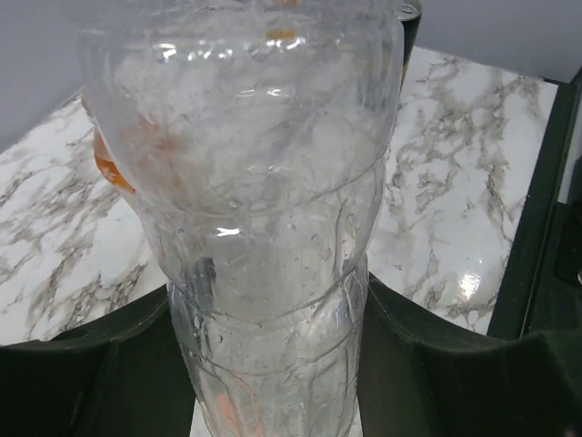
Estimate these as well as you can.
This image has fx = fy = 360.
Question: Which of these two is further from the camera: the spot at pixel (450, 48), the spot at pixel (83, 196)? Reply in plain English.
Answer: The spot at pixel (450, 48).

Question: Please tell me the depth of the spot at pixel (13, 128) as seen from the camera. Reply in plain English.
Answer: It's roughly 22 in from the lens.

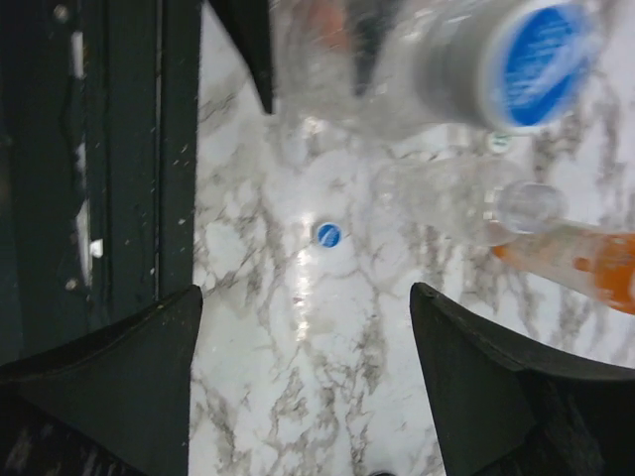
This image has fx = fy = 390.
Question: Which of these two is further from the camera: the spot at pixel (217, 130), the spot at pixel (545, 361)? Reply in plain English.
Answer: The spot at pixel (217, 130).

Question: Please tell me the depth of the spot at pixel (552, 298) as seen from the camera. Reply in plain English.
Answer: It's roughly 19 in from the lens.

